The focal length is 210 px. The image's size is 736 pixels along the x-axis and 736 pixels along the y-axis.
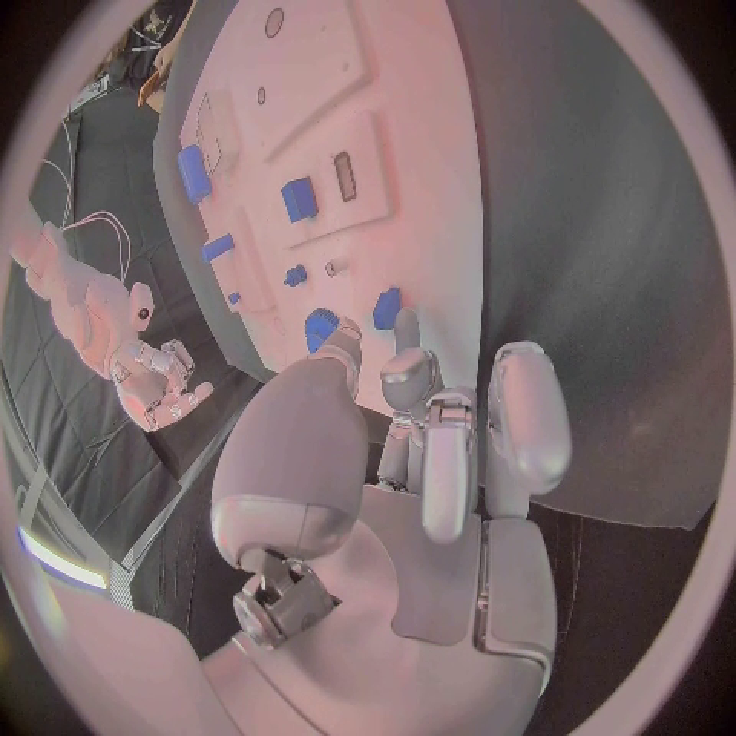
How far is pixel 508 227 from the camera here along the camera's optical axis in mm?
85

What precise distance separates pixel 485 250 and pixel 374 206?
0.066 meters

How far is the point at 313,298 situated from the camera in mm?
196

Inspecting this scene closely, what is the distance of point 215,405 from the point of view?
1.141m

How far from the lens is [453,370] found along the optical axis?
14.8 cm

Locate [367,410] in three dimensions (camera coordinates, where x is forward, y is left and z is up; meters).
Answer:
(0.243, 0.004, -0.038)

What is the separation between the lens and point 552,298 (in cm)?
8.7

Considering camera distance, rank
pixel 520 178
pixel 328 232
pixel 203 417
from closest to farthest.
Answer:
pixel 520 178 → pixel 328 232 → pixel 203 417

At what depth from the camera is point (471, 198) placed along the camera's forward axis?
85 mm

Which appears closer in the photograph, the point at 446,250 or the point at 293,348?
the point at 446,250

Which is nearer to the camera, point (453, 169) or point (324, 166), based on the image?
point (453, 169)

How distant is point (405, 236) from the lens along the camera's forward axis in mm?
116

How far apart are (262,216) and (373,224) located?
0.409ft

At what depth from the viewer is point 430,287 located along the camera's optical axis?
4.94 inches

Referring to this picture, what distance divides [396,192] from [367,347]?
0.355 ft

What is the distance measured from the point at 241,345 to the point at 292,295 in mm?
311

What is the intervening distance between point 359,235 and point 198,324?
4.023 ft

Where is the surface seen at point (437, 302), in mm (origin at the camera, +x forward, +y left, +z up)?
(128, -43, 35)

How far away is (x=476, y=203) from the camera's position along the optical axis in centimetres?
8.5

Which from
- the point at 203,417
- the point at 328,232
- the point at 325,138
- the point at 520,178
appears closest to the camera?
the point at 520,178

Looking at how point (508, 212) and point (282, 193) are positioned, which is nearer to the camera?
point (508, 212)

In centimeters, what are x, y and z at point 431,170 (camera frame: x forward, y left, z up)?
(8.7, -3.2, 8.3)

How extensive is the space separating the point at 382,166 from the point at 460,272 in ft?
0.214
